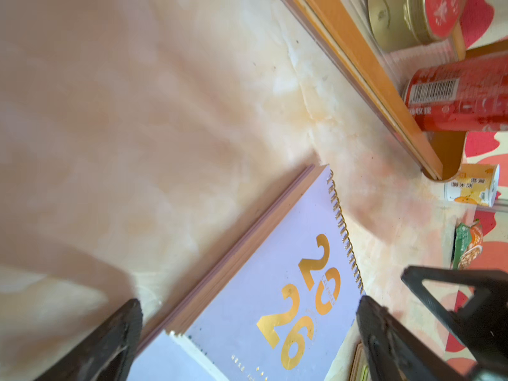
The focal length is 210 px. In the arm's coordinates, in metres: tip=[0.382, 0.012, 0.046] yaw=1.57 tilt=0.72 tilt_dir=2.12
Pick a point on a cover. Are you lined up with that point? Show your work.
Cover: pixel (242, 313)
Spot straight below the gripper: (223, 286)
Error right in the picture ~ 0.011 m
Error up in the picture ~ -0.019 m
Picture right, in the arm's axes = (cos(yaw), sin(yaw)) = (cos(1.57), sin(1.57)) = (0.001, 1.000)
Picture up, in the arm's axes = (-sin(yaw), cos(yaw)) = (-1.000, 0.001)
Move = error right * picture right + error up * picture up = 0.011 * (0.001, 1.000) + (-0.019) * (-1.000, 0.001) = (0.019, 0.011) m
Goal = tip + move = (0.382, 0.012) + (0.019, 0.011) = (0.401, 0.023) m
Length of the move = sqrt(0.019**2 + 0.011**2) = 0.022 m
Lined up (within 0.02 m)? 0.022 >= 0.02, so no
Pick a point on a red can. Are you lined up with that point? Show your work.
Red can: pixel (480, 92)
Spot straight below the gripper: (223, 286)
Error right in the picture ~ 0.229 m
Error up in the picture ~ 0.116 m
Picture right, in the arm's axes = (cos(yaw), sin(yaw)) = (cos(1.57), sin(1.57)) = (0.001, 1.000)
Picture up, in the arm's axes = (-sin(yaw), cos(yaw)) = (-1.000, 0.001)
Move = error right * picture right + error up * picture up = 0.229 * (0.001, 1.000) + 0.116 * (-1.000, 0.001) = (-0.116, 0.229) m
Goal = tip + move = (0.382, 0.012) + (-0.116, 0.229) = (0.266, 0.241) m
Length of the move = sqrt((-0.116)**2 + 0.229**2) = 0.257 m
Lined up (within 0.02 m)? 0.257 >= 0.02, so no
